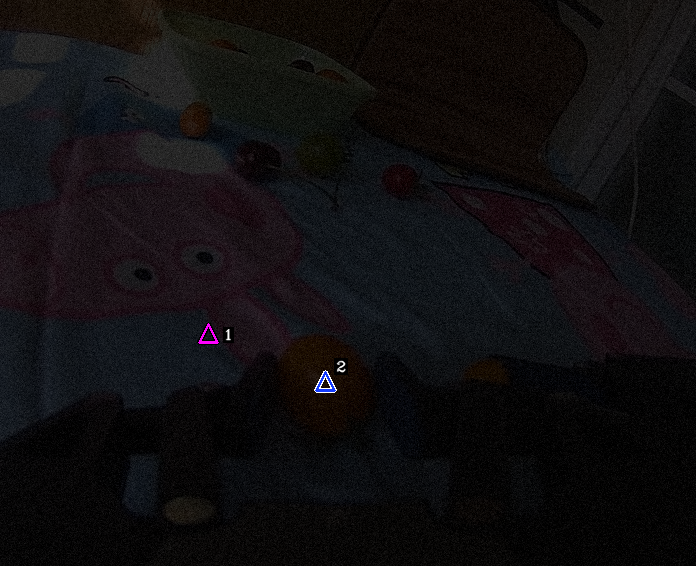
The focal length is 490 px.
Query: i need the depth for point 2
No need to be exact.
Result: 0.15 meters
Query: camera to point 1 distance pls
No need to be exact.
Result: 0.17 meters
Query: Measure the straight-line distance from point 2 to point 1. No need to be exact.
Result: 0.05 meters
